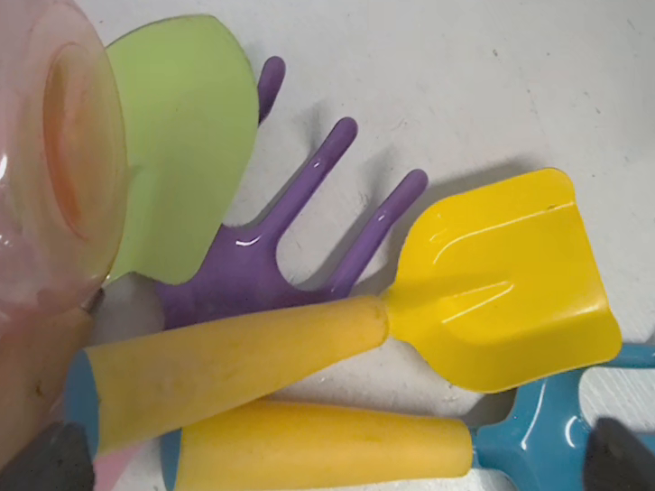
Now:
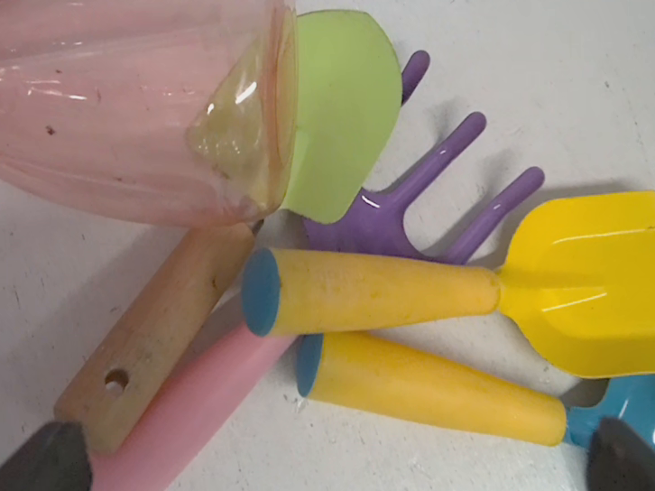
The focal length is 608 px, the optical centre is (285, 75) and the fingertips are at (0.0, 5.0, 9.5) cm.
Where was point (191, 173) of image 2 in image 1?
out of view
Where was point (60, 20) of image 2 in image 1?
out of view
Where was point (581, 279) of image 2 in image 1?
[482, 278]
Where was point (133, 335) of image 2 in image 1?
out of view
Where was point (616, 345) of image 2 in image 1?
[523, 344]
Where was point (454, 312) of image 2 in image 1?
[335, 358]
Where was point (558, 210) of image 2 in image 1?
[450, 209]
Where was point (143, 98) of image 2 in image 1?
out of view
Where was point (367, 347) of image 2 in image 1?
[236, 424]
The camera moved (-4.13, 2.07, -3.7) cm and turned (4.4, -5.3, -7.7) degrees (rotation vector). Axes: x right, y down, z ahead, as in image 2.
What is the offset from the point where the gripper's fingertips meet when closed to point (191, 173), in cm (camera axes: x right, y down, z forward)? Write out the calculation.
Match in image 1: out of view, so can't triangulate
Depth ≈ 18.3 cm
Right of the camera ≈ -2.8 cm
Down from the camera ≈ 2.8 cm
Offset = (right, down, depth) − fingertips = (-2.8, 2.8, 18.3) − (0.0, 5.0, 9.5) = (-2.8, -2.2, 8.8) cm
Is that point where the fingertips would close? no
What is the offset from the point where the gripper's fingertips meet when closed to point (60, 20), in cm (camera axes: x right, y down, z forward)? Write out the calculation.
Match in image 1: out of view, so can't triangulate
Depth ≈ 18.8 cm
Right of the camera = (x − centre x) × depth / focal length = (60 − 285) × 18.8 / 608 = -7.0 cm
Down from the camera = (y − centre y) × depth / focal length = (20 − 75) × 18.8 / 608 = -1.7 cm
Offset = (right, down, depth) − fingertips = (-7.0, -1.7, 18.8) − (0.0, 5.0, 9.5) = (-7.0, -6.7, 9.3) cm
Is that point where the fingertips would close? no
